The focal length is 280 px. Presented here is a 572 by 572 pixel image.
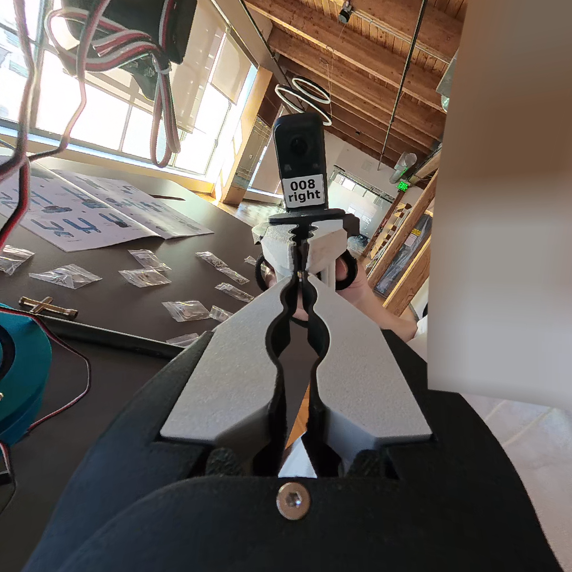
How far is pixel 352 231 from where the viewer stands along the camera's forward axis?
8.81 inches

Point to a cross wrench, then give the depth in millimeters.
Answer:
(45, 306), 292 millimeters

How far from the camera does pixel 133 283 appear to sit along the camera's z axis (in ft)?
1.33

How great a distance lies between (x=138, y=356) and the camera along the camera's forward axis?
295 millimetres

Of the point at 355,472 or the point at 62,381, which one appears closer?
the point at 355,472

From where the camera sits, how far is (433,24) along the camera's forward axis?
3.19m

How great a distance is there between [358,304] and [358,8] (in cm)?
441.5

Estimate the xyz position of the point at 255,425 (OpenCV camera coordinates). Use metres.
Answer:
(-0.007, 0.034, 0.067)

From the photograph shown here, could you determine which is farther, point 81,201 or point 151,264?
point 81,201

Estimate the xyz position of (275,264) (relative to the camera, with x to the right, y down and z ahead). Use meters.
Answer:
(-0.005, -0.012, 0.176)

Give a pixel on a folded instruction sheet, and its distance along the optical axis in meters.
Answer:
(84, 209), 0.522 meters

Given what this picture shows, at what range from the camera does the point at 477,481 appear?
2.02 inches

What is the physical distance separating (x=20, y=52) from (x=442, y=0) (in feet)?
13.94

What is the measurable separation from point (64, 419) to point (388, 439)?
248 millimetres

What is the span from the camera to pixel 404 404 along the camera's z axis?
6.8cm

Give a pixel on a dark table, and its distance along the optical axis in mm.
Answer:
(117, 363), 277 mm

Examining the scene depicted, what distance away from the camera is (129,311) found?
1.153 feet

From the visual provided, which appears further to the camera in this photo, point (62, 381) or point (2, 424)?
point (62, 381)

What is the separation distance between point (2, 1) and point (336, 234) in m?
4.38

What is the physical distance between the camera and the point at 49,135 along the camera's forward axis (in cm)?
363.5
